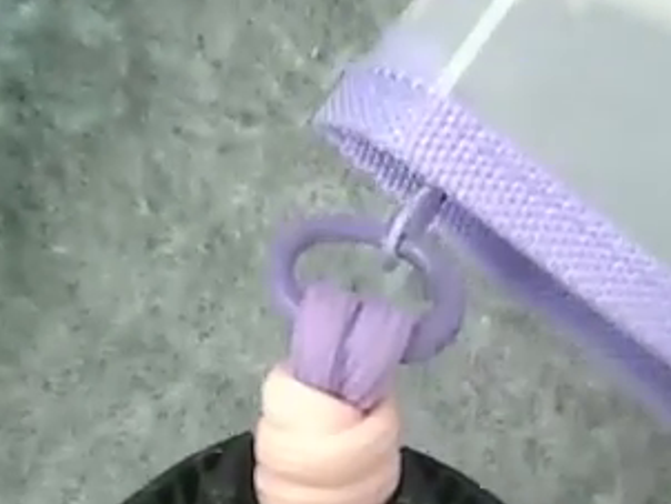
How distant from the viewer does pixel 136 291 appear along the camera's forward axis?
219 millimetres

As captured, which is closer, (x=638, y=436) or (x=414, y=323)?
(x=414, y=323)

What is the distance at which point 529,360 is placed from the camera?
21.9 cm

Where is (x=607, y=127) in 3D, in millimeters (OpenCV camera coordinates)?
(56, -25, 204)

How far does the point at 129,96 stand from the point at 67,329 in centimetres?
5.2

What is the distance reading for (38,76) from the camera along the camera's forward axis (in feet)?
0.698

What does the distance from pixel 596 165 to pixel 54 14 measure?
0.115 meters

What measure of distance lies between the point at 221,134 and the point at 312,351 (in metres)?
0.098

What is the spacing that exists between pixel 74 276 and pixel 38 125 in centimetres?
3.2

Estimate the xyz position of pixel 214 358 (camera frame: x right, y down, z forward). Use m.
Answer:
(-0.027, 0.024, 0.221)

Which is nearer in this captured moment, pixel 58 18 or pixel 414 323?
pixel 414 323

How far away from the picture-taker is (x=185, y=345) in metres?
0.221

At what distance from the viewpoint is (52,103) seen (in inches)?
8.41

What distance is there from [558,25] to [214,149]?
7.5 centimetres

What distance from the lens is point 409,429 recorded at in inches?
8.70

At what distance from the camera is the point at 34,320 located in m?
0.222

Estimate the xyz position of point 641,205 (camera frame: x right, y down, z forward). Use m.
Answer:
(0.064, -0.010, 0.207)

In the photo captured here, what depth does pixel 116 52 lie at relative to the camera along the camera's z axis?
0.693 ft

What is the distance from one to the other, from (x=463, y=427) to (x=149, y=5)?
11.1 cm

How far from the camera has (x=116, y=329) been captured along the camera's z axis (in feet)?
0.724
